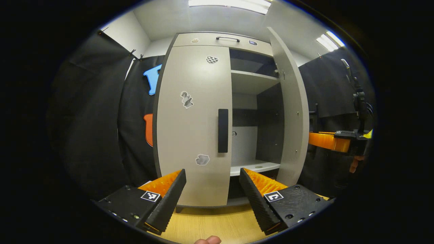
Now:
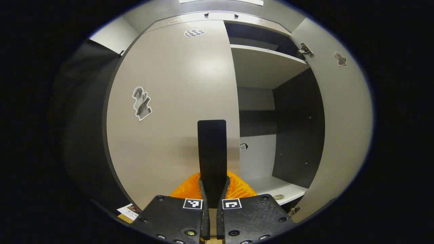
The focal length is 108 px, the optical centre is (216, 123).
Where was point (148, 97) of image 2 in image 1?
[191, 97]
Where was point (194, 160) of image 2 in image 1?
[213, 127]
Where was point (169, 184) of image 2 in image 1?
[198, 141]
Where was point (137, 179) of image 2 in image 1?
[177, 141]
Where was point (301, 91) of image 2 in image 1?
[274, 97]
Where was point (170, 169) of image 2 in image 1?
[200, 132]
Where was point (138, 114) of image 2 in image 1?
[185, 105]
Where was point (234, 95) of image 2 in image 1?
[231, 100]
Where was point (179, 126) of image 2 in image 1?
[208, 112]
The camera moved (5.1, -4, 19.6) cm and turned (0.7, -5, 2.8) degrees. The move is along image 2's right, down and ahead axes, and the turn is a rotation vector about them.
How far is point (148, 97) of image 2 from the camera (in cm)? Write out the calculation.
Match in image 1: (191, 97)
Lens distortion: too large to triangulate
Estimated depth ~ 13.8 cm
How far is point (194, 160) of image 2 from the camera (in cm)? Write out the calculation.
Match in image 1: (213, 127)
Lens distortion: too large to triangulate
Estimated depth ~ 13.7 cm
